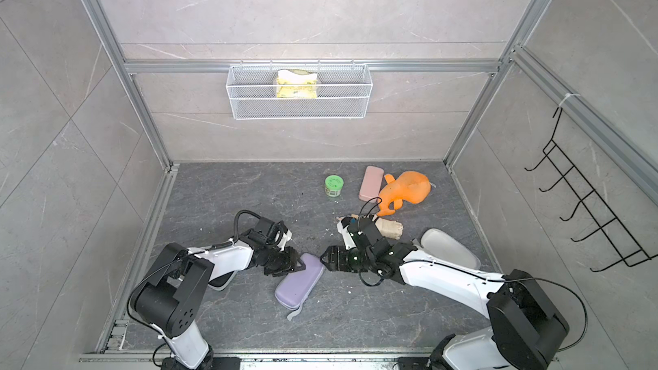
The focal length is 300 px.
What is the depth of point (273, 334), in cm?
81.8
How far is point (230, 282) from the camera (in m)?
0.892
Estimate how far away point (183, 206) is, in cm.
110.1
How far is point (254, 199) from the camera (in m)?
1.115
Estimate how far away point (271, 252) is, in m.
0.799
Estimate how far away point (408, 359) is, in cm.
76.9
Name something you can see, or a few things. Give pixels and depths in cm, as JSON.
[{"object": "orange watering can", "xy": [414, 187], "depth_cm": 105.6}, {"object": "green lidded jar", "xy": [334, 183], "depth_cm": 110.2}]
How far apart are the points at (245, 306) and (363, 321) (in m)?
0.343
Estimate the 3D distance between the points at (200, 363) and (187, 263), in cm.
27.2
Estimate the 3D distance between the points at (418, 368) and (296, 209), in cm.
59.2
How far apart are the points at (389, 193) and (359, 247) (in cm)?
43.5
